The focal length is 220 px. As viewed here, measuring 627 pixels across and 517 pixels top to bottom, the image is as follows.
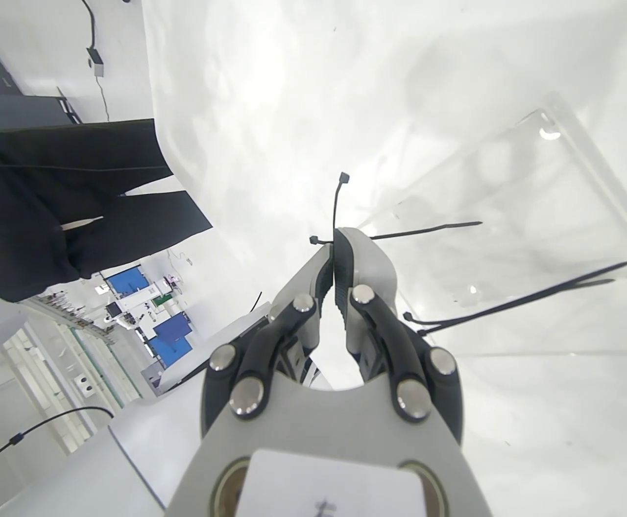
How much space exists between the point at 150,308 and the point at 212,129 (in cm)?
526.4

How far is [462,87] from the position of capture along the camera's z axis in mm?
102

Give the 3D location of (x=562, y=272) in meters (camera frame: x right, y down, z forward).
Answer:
(0.113, 0.015, 0.107)

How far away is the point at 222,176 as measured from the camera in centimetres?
27.3

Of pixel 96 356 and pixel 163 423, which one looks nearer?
pixel 163 423

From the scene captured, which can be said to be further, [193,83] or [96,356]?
[96,356]

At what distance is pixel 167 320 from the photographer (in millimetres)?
4088

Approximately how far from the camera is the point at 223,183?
0.280 m

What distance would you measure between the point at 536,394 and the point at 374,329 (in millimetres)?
151

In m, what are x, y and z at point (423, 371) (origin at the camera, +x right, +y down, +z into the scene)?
(0.028, 0.039, 0.066)

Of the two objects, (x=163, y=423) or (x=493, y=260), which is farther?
(x=163, y=423)

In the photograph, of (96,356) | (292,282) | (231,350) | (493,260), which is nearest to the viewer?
(231,350)

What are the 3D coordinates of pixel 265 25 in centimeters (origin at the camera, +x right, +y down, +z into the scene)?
(-4.7, -15.1, 15.2)

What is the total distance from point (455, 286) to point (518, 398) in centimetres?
9.1

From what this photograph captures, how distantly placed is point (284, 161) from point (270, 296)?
0.700ft

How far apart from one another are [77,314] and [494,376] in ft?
20.496

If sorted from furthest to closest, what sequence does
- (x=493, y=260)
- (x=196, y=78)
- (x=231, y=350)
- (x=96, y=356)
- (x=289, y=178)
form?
(x=96, y=356) > (x=196, y=78) > (x=289, y=178) > (x=493, y=260) > (x=231, y=350)

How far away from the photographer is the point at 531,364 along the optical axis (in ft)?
0.444

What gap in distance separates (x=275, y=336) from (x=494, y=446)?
232 mm

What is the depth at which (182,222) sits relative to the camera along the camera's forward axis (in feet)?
2.122

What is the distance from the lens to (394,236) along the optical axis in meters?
0.157

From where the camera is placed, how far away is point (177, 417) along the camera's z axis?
0.311 metres

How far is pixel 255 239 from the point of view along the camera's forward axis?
0.939ft
